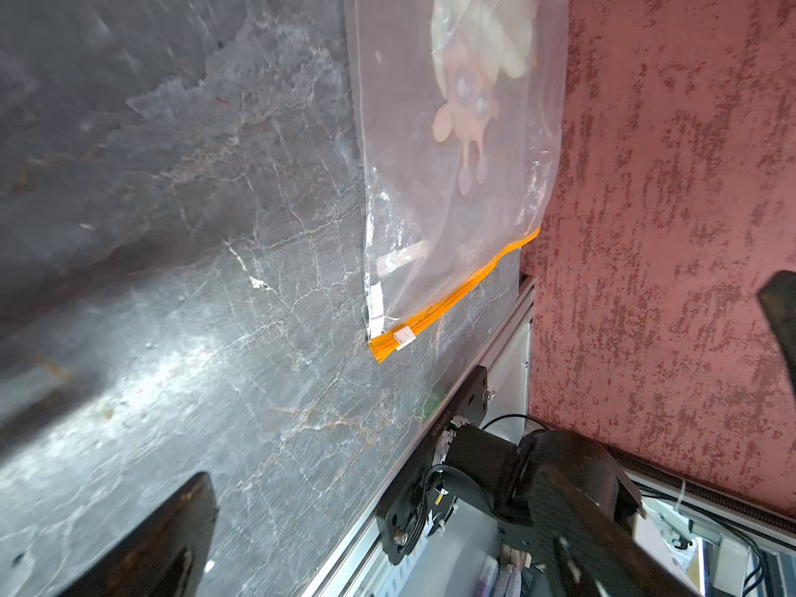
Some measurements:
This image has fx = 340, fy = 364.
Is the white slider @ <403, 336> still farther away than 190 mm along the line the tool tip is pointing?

No.

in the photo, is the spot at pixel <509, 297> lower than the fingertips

No.

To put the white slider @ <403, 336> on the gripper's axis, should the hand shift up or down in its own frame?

You'd move down.

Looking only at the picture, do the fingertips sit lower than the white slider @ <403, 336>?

Yes.

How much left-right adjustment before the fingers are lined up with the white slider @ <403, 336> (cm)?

About 2.1 cm right, I think.

